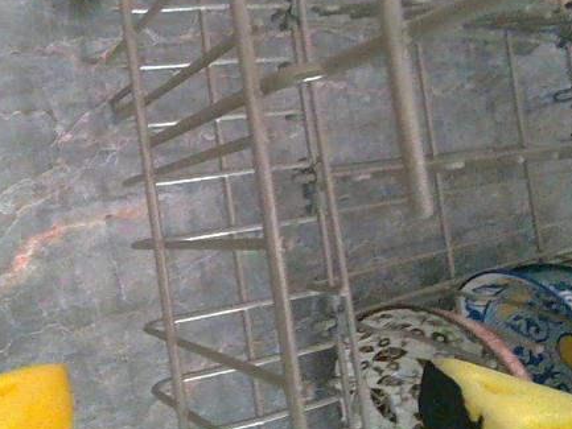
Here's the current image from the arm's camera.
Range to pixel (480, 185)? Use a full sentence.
The distance between the lens and pixel (480, 185) is 457 millimetres.
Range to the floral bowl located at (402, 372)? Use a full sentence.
The distance between the lens and the floral bowl located at (402, 372) is 340 millimetres.
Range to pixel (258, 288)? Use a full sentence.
The distance between the lens and pixel (258, 288) is 322 millimetres.
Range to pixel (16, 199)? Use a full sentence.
The distance between the lens and pixel (16, 199) is 246 millimetres.
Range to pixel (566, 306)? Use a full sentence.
The distance between the lens and pixel (566, 306) is 300 millimetres.
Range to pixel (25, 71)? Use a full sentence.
The distance between the lens and pixel (25, 71) is 252 millimetres.
